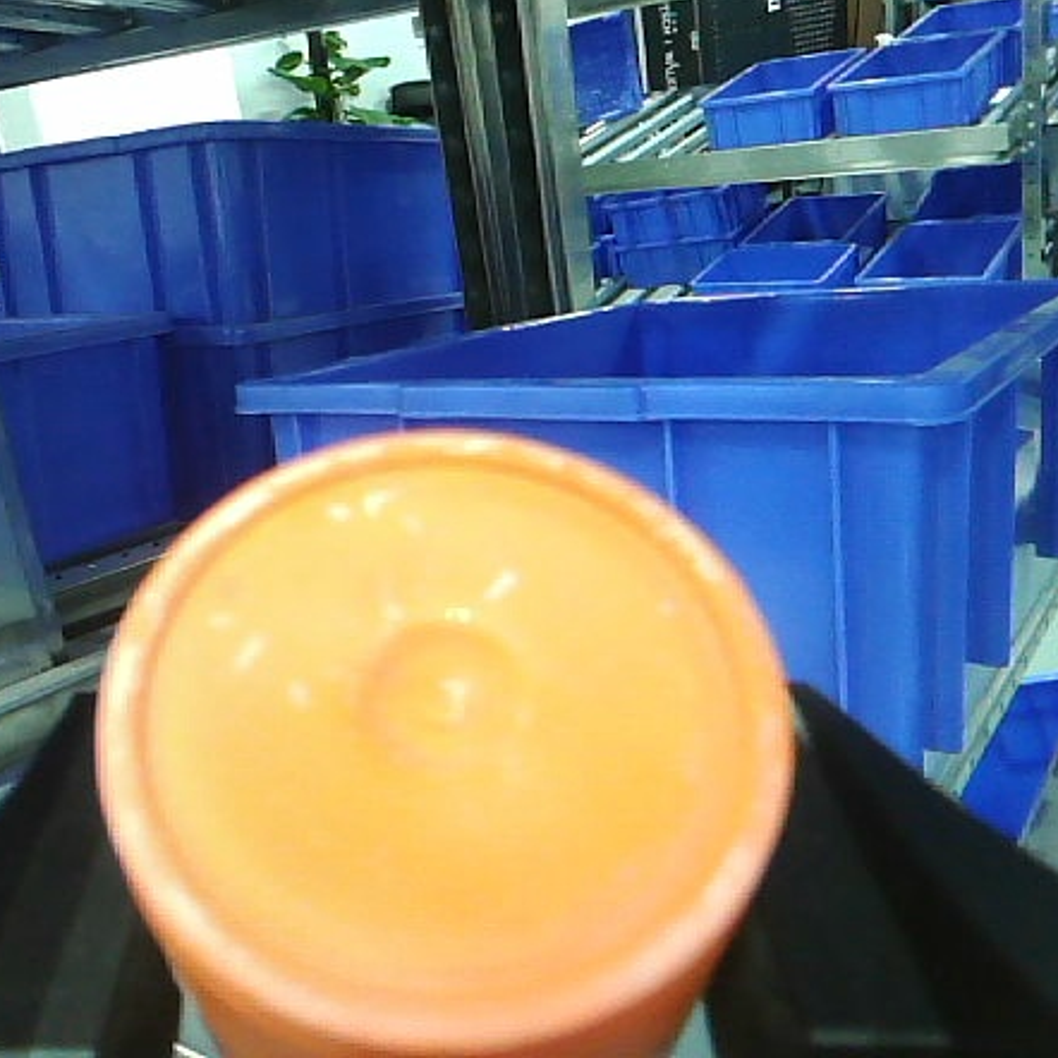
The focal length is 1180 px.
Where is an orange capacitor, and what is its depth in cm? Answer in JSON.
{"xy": [448, 726], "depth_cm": 8.6}
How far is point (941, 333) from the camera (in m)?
0.768
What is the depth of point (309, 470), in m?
0.097
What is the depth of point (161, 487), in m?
0.958
